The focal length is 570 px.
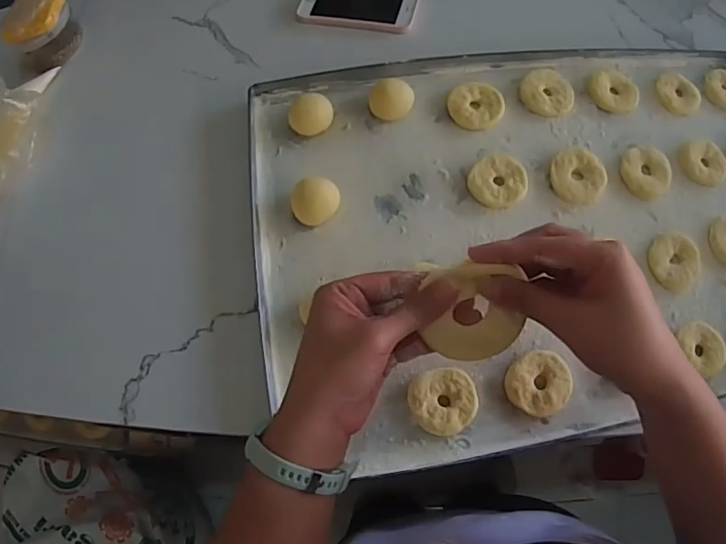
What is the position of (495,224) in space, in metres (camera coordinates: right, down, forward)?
(0.126, -0.046, 0.531)

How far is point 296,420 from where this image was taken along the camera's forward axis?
0.317m

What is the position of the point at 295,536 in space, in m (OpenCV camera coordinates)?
(-0.045, 0.159, 0.316)

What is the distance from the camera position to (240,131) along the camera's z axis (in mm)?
592

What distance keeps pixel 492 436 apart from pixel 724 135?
439 mm

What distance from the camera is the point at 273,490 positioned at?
319mm

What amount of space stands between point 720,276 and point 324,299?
418 millimetres

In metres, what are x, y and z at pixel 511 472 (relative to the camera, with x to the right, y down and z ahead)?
(0.329, 0.457, 1.194)

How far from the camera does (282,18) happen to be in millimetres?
634

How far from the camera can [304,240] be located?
21.46 inches

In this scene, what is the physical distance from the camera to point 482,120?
564 millimetres

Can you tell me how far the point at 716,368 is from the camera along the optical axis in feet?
1.518

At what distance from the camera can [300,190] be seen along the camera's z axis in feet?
1.742

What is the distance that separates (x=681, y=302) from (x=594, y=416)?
14.8 cm

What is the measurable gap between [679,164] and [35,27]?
78.0 centimetres

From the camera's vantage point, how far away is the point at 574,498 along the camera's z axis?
119.4cm
